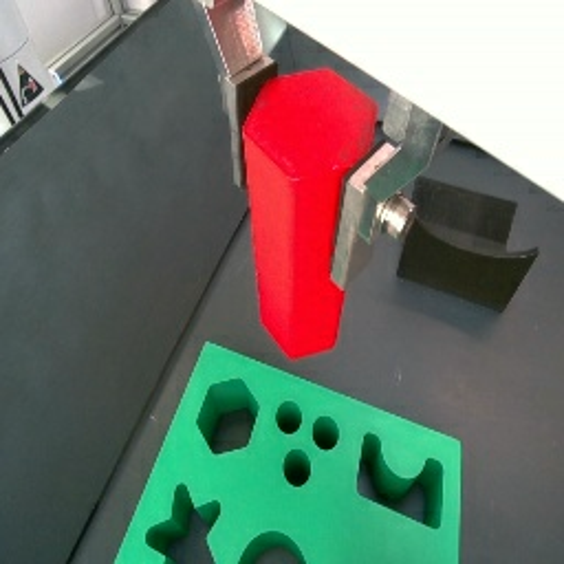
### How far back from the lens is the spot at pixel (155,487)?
Around 26.9 centimetres

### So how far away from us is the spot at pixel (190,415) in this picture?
Around 29.6 centimetres

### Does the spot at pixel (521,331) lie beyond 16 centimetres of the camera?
Yes

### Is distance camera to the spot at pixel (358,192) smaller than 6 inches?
Yes

